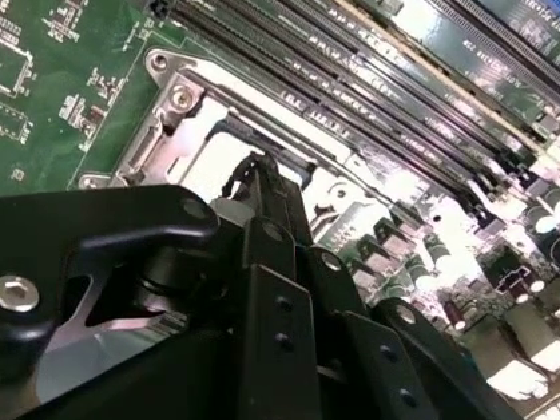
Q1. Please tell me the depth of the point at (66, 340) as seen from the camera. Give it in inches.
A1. 3.6 in.

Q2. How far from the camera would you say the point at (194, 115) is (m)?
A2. 0.184 m.

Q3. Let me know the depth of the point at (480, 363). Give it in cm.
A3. 24.7 cm.

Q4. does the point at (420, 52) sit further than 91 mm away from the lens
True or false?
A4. True.

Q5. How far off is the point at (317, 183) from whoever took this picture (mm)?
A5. 204 mm.

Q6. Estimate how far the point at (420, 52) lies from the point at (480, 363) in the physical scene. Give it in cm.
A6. 14.4 cm.

